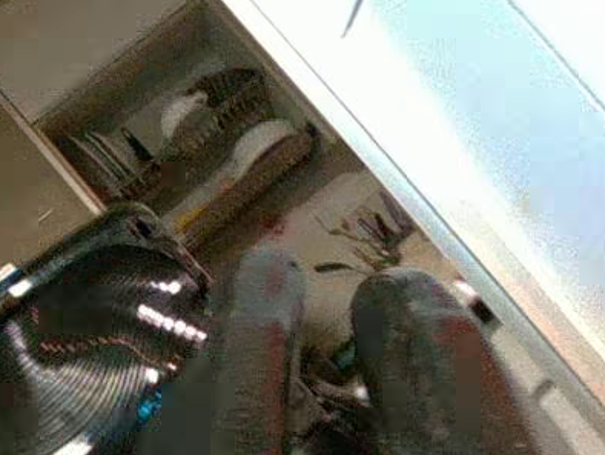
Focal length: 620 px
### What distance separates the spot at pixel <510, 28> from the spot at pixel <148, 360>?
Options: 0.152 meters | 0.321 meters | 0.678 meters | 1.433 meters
0.678 meters

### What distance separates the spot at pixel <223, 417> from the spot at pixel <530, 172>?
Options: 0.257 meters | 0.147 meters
0.257 meters

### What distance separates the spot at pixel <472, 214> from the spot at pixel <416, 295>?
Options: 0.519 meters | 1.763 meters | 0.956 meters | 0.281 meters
0.281 meters

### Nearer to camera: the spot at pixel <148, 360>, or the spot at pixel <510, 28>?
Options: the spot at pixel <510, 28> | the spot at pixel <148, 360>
the spot at pixel <510, 28>

